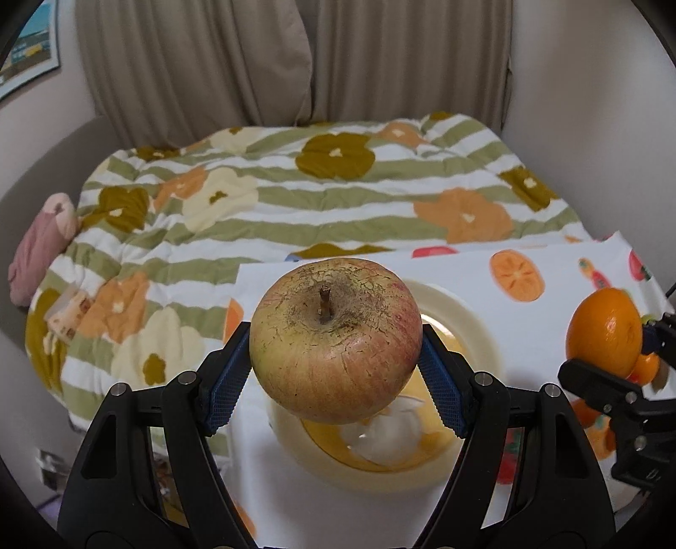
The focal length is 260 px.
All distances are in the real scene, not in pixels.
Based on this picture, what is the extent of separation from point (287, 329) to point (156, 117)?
1.42m

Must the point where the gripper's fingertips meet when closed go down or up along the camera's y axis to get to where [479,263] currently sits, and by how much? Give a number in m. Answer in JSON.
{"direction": "up", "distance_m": 0.028}

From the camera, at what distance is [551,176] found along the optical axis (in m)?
0.83

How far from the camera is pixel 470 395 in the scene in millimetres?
66

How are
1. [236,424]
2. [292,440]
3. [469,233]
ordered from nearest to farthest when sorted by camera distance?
[292,440], [236,424], [469,233]

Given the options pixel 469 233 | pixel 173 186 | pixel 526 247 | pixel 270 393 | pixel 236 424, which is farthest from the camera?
pixel 173 186

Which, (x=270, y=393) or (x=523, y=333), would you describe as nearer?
(x=270, y=393)

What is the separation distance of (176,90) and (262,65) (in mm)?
478

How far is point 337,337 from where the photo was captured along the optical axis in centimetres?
8.1

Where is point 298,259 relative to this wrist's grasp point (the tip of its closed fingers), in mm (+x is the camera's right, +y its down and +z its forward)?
(-84, -32, 443)

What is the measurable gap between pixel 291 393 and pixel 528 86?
1.46m

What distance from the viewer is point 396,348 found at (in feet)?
0.27

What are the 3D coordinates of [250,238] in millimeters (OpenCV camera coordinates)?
(-211, -48, 618)

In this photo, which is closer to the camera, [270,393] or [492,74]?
[270,393]

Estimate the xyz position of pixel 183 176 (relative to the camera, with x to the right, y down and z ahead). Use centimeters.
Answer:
(-56.4, -30.0, 81.1)

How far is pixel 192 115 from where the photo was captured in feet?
3.25

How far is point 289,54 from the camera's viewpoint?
2.434 feet

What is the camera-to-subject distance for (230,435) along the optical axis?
0.17 meters

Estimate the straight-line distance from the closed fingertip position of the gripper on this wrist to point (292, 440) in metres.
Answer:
0.11

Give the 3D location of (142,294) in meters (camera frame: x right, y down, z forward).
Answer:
(-0.479, 0.089, 0.507)

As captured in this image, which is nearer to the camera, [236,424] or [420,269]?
[236,424]

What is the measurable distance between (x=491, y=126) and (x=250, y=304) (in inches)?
58.09

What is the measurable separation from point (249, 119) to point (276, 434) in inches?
48.46

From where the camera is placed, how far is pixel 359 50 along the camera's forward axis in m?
0.86

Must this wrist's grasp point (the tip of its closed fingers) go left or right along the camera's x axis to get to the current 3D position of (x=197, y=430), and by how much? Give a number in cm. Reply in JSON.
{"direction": "left", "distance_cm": 3.7}

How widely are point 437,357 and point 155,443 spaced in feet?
1.82

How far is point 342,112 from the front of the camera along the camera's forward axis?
1.09 m
